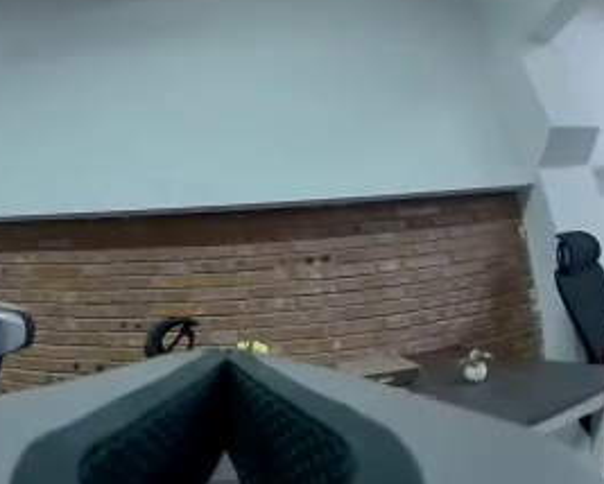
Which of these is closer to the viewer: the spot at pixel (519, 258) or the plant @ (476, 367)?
plant @ (476, 367)
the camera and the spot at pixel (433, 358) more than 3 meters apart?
No.
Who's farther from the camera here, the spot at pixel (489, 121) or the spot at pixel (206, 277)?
spot at pixel (489, 121)
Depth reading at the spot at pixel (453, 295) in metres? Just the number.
1.58
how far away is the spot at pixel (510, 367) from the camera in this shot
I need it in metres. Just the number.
1.03
